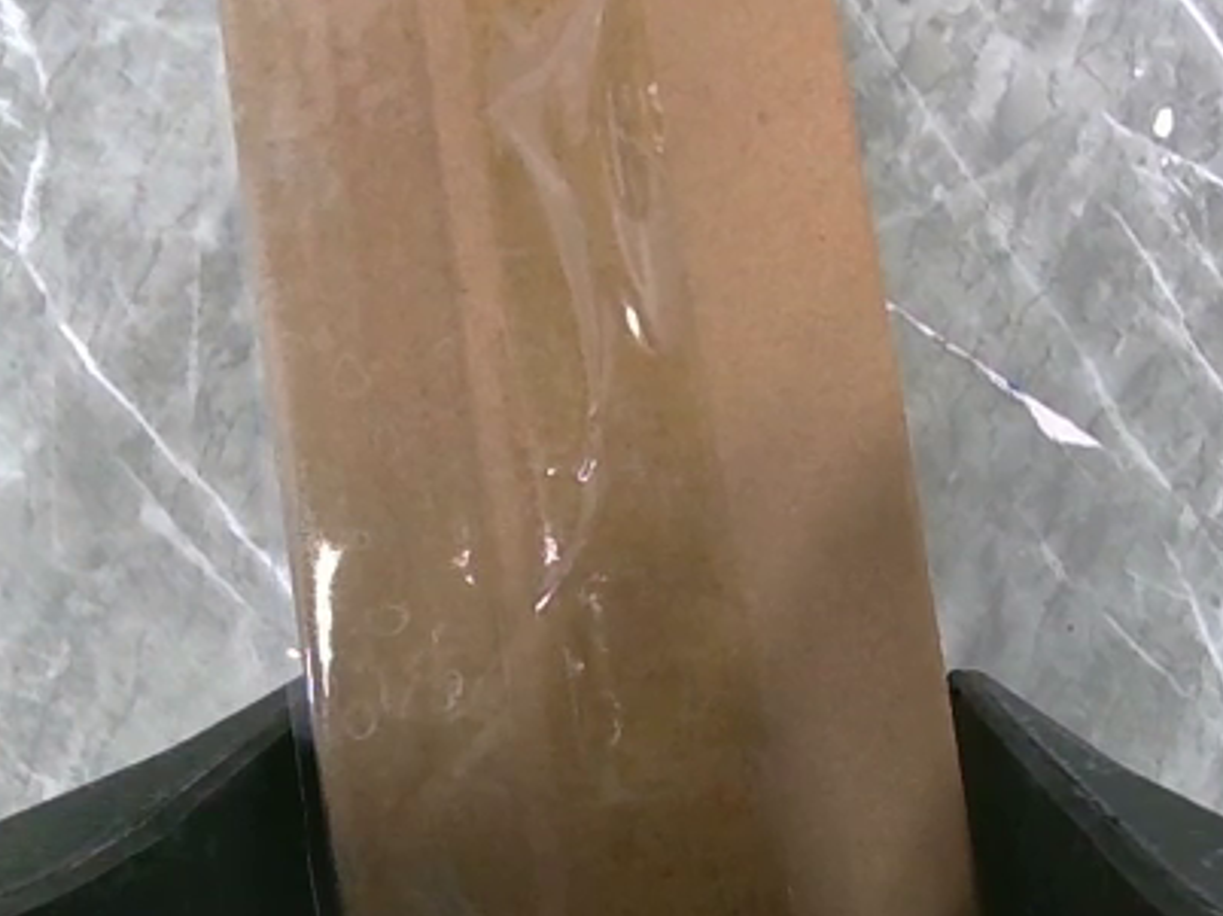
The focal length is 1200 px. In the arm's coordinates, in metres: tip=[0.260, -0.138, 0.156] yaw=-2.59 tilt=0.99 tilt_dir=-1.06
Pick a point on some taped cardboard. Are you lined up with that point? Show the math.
Taped cardboard: pixel (619, 604)
Spot straight below the gripper: (657, 693)
Gap right in the image ≈ -0.005 m
Gap up in the image ≈ 0.009 m
Image right, in the arm's axes = (cos(yaw), sin(yaw)) = (cos(-2.59), sin(-2.59)) = (-0.852, -0.524)
Image up, in the arm's axes = (-sin(yaw), cos(yaw)) = (0.524, -0.852)
Move = gap right × image right + gap up × image up = -0.005 × (-0.852, -0.524) + 0.009 × (0.524, -0.852) = (0.009, -0.005) m
Goal = tip + move = (0.260, -0.138) + (0.009, -0.005) = (0.269, -0.143) m
Distance to move = √(0.009² + (-0.005)²) = 0.010 m
Lined up (within 0.02 m)? 0.010 < 0.02, so yes
